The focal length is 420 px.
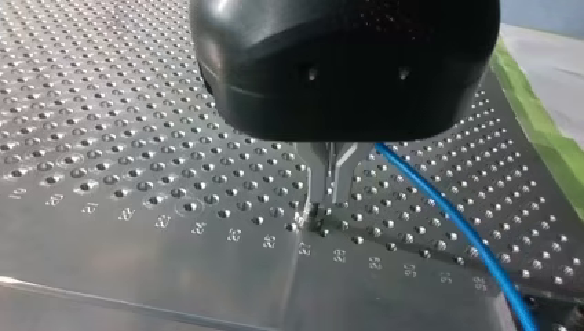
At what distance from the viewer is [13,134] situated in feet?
0.880

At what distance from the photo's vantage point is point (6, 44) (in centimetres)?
35.9

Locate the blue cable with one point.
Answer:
(467, 228)

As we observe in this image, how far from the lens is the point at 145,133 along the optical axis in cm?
29.3

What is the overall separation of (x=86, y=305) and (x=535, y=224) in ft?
0.906

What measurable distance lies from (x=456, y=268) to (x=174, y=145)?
197 millimetres

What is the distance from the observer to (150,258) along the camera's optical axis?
0.211 m

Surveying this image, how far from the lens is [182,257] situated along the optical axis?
0.215 m

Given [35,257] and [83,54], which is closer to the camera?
[35,257]

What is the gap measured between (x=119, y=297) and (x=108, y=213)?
57 mm

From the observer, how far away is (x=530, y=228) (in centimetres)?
28.3

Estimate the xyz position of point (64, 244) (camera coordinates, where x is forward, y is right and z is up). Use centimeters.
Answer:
(20.9, -11.5, -3.3)

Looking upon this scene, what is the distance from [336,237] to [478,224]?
101mm

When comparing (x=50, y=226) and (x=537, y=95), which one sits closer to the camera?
(x=50, y=226)

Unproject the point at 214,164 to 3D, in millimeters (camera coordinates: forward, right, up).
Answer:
(279, -55, 9)

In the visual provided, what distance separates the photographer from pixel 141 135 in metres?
0.290

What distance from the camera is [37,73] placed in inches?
13.02
